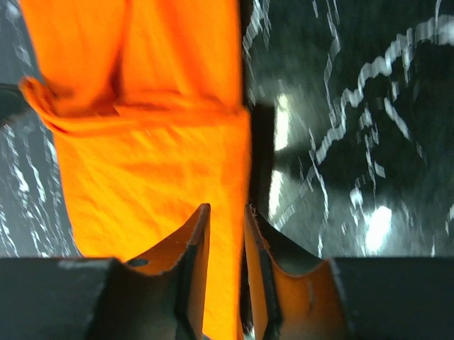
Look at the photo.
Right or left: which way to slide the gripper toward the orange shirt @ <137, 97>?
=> For the orange shirt @ <137, 97>, it's left.
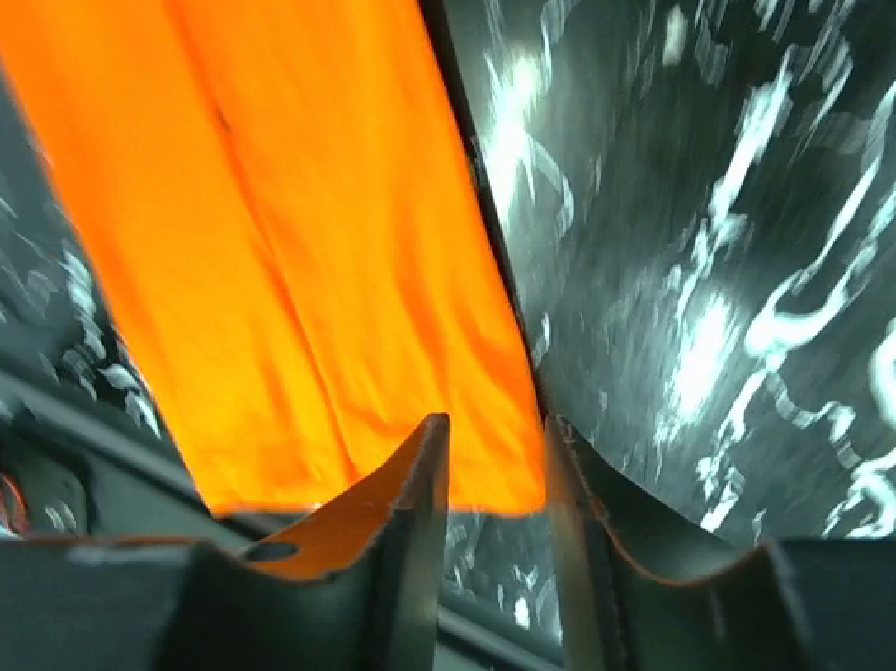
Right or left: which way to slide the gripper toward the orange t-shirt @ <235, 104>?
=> For the orange t-shirt @ <235, 104>, it's left.
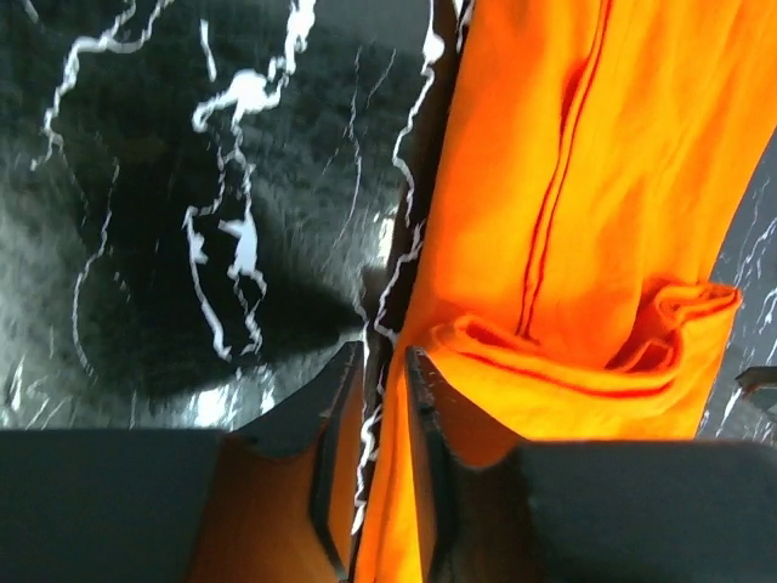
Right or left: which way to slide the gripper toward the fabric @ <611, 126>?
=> For the fabric @ <611, 126>, it's right.
